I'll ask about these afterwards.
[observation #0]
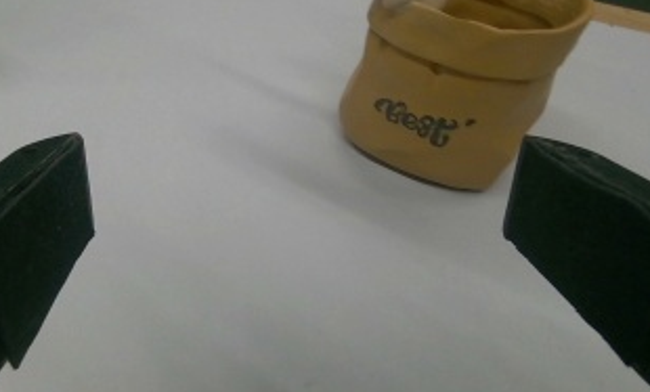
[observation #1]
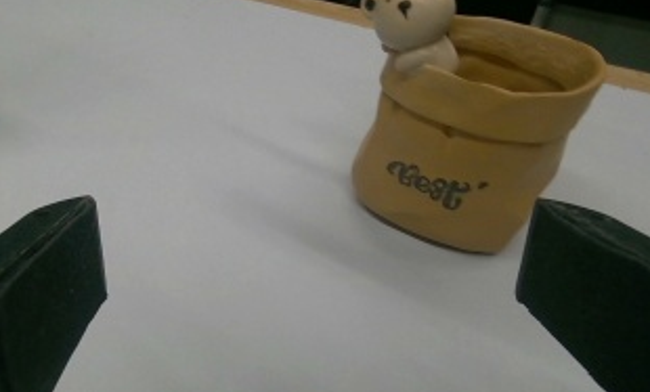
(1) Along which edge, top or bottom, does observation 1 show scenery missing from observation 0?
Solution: top
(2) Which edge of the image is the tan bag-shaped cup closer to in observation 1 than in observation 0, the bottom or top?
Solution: bottom
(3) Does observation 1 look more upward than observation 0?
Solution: yes
